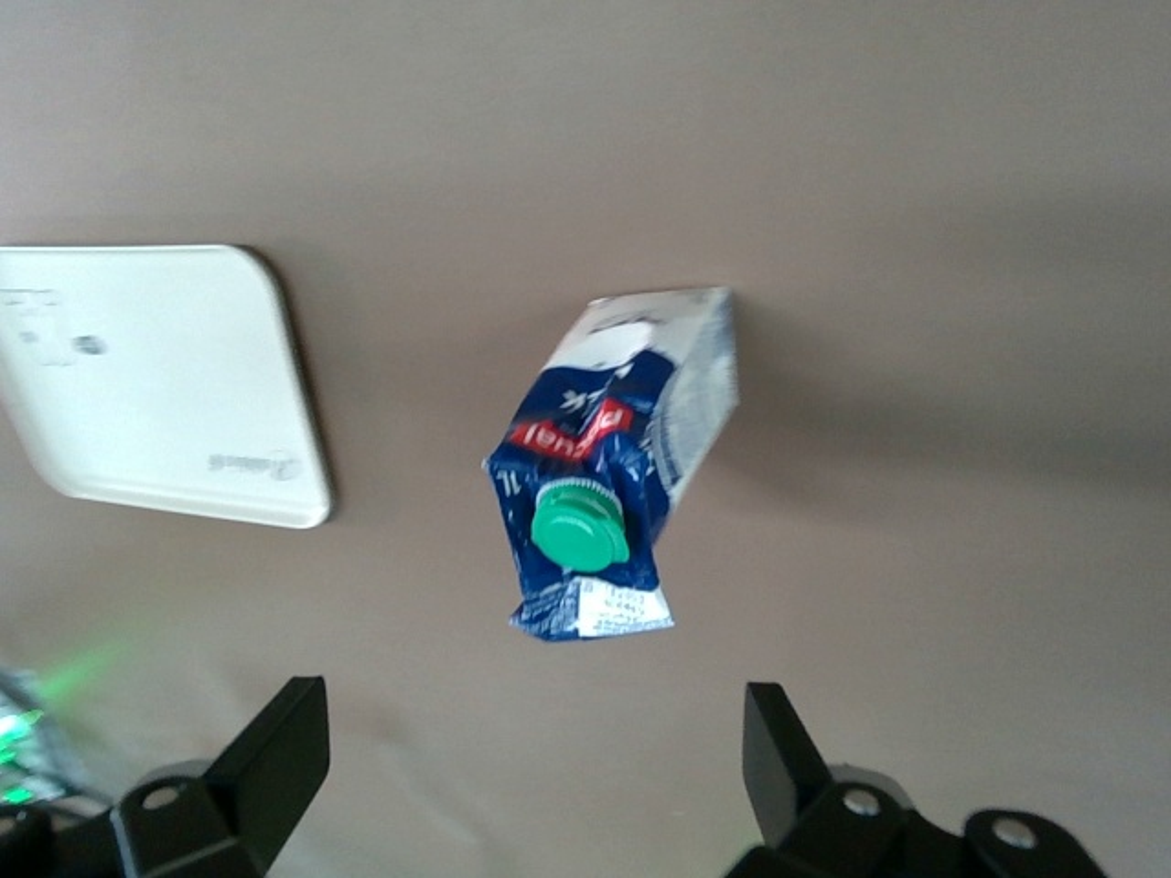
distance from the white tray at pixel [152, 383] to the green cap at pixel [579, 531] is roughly 47.6 cm
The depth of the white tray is 54.8 cm.
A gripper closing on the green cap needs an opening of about 3.0 cm.
